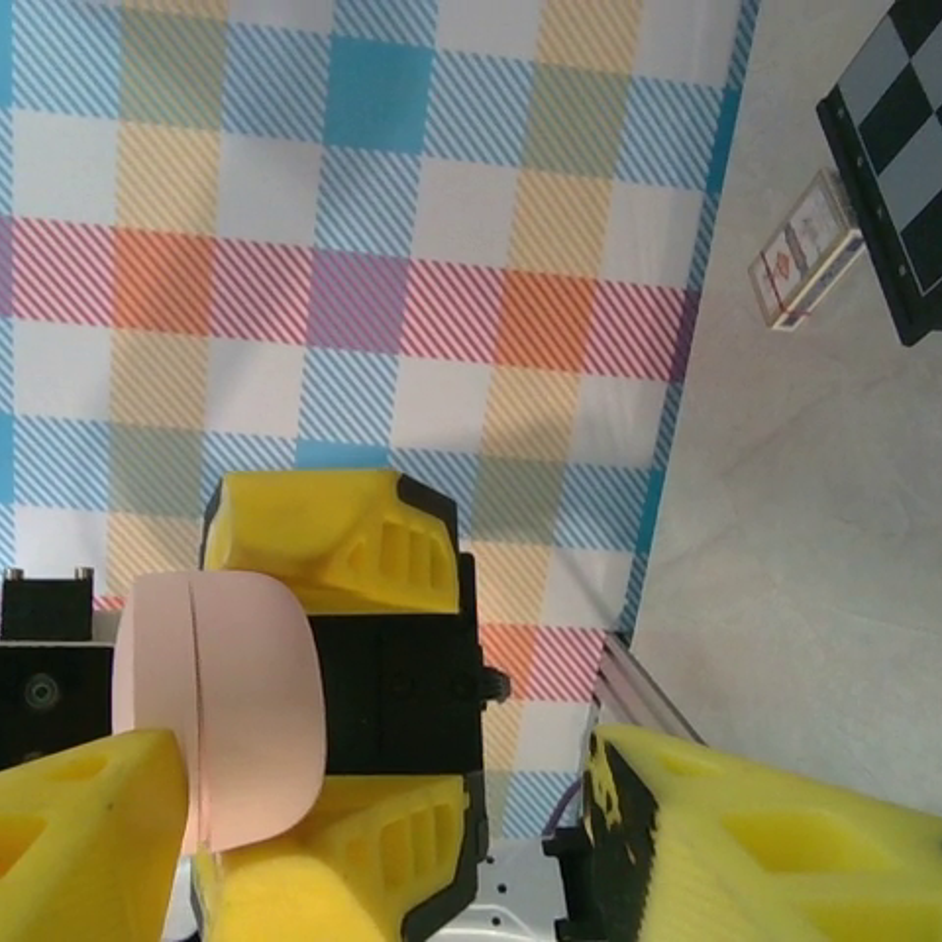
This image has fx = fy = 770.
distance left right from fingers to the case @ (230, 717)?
2 cm left.

